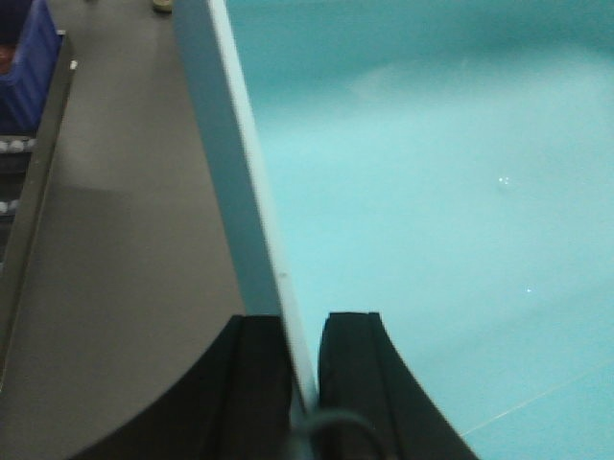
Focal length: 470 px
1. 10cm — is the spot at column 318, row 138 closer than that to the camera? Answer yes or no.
No
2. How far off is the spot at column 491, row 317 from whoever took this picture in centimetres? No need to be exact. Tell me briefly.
Looks like 23cm.
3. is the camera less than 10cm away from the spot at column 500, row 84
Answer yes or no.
No
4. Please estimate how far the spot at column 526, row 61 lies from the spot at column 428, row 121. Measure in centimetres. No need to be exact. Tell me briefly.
About 8cm, straight-line.
